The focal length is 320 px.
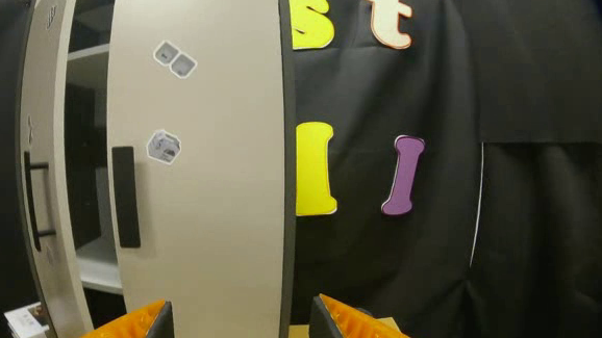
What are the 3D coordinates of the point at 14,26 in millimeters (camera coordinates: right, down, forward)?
(-886, -601, 573)

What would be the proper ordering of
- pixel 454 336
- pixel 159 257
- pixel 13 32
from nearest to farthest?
pixel 159 257, pixel 13 32, pixel 454 336

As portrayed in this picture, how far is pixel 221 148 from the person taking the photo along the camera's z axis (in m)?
0.405

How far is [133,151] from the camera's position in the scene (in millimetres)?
368

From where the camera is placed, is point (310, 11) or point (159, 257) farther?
point (310, 11)

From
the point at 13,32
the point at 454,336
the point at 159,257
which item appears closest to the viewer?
the point at 159,257

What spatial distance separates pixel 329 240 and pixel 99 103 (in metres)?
0.827

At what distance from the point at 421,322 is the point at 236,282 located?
3.140 ft

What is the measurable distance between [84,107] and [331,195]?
0.759 metres

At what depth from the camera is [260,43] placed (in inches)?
16.10

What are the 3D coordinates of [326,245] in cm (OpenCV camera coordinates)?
(8.6, 26.9, 96.5)

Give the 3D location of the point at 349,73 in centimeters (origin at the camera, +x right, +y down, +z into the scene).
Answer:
(16.3, -33.7, 93.2)

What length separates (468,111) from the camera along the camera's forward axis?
0.962 m

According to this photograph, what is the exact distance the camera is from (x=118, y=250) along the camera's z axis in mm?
379

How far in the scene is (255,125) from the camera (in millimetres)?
414

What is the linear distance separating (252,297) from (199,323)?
100mm

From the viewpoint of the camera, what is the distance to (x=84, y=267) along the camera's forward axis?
522mm

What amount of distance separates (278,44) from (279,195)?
0.797ft

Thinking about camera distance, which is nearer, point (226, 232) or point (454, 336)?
point (226, 232)

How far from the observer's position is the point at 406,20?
0.932 meters

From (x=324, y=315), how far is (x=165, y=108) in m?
0.360

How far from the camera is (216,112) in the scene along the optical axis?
0.400 meters

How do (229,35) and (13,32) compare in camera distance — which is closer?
(229,35)
